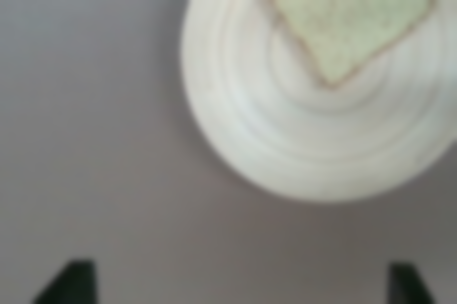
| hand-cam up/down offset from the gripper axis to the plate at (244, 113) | Up: 0.023 m. |
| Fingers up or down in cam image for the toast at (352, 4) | Up. |
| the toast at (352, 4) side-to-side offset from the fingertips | Right: 0.088 m. |
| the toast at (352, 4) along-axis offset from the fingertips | 0.337 m. |
